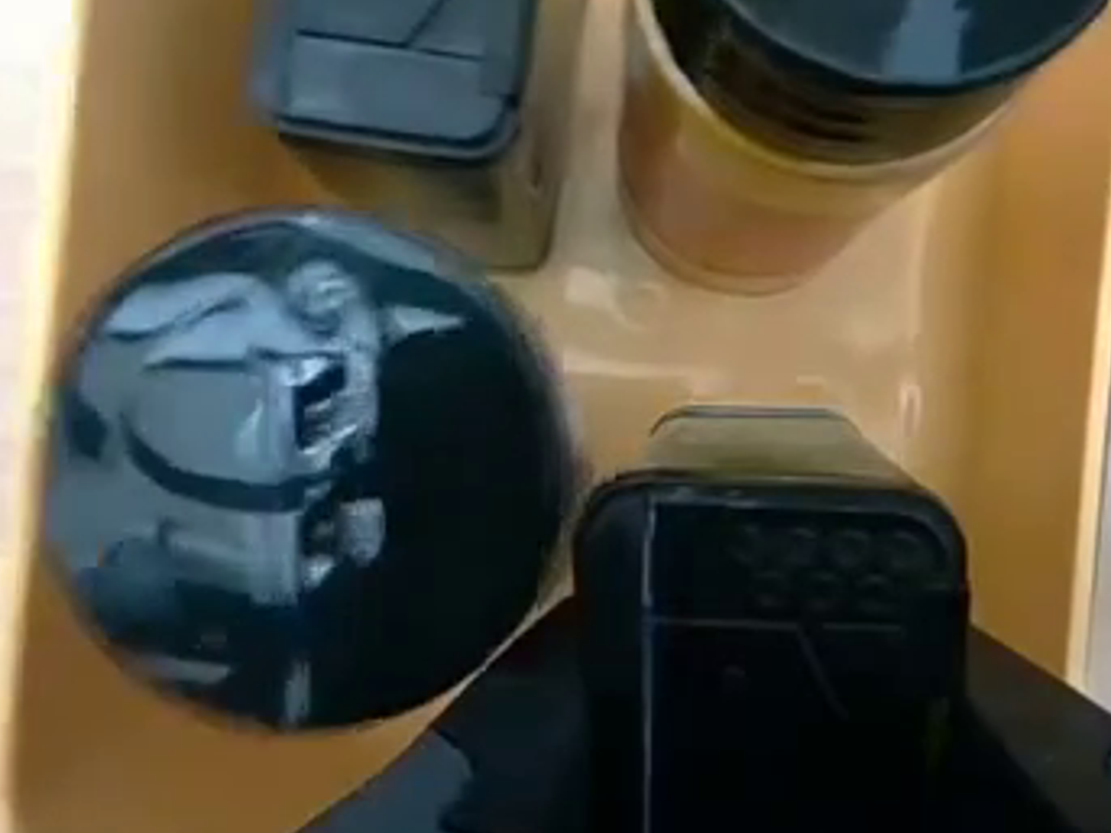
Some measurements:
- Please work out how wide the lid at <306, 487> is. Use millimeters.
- 44 millimeters
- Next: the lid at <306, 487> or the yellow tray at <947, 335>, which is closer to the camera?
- The lid
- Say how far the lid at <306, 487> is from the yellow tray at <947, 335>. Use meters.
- 0.138 meters
